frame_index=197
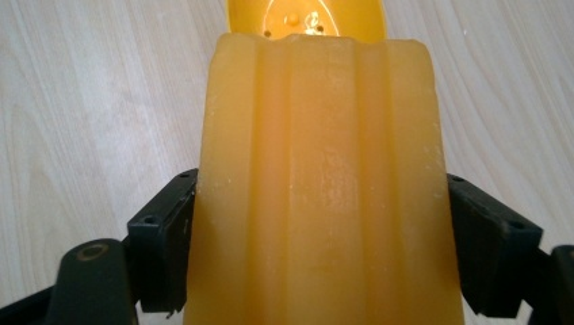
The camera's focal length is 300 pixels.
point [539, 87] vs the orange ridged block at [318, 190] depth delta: 135 millimetres
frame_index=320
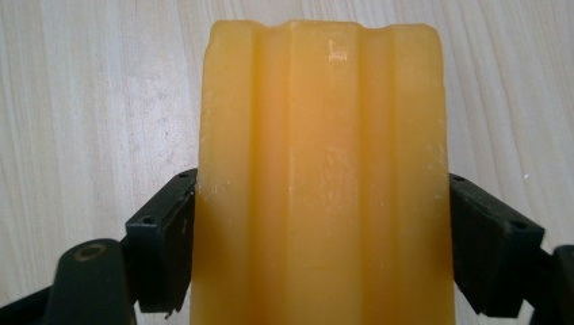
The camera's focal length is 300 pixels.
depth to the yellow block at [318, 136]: 77 millimetres
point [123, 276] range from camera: 54 millimetres
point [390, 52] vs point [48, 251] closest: Point [390, 52]
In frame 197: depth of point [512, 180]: 201 millimetres
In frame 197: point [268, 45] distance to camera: 86 millimetres
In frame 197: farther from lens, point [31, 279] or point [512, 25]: Point [512, 25]
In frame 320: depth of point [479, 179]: 168 millimetres
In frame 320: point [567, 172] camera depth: 168 millimetres
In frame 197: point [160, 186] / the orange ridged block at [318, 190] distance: 139 millimetres
